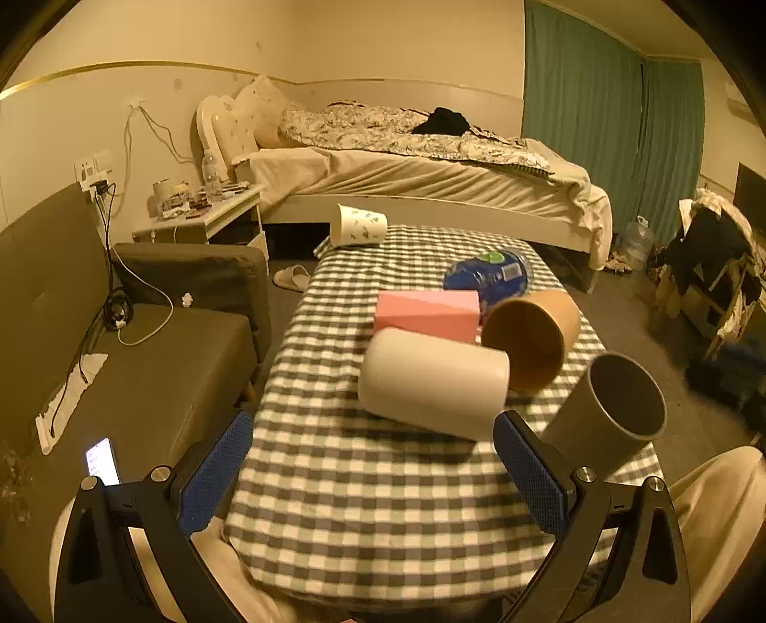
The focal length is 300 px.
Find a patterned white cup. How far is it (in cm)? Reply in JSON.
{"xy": [358, 225], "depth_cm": 43.4}
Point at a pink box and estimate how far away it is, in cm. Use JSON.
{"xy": [426, 309], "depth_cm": 25.9}
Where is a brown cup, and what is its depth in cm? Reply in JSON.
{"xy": [529, 338], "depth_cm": 28.1}
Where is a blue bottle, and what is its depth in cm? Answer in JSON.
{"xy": [486, 275], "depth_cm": 29.7}
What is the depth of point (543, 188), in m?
1.083
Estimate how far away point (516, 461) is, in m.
0.083
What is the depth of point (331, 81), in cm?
192.4
